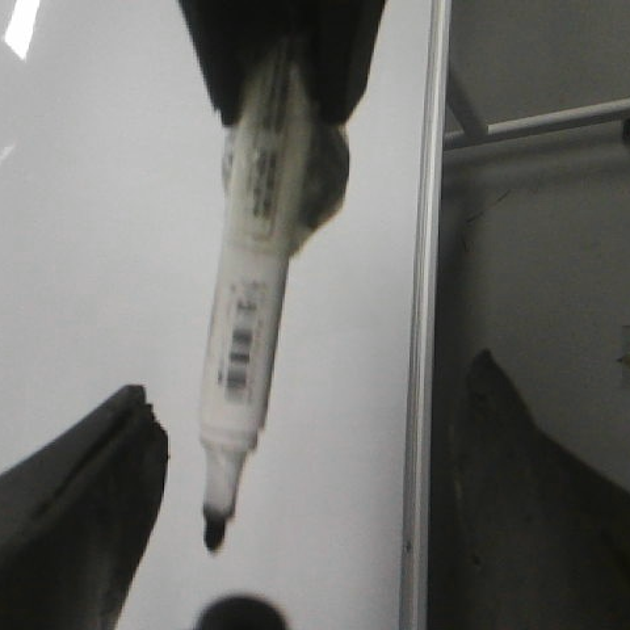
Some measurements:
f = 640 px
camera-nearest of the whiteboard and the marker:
the marker
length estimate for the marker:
106 millimetres
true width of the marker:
14 millimetres
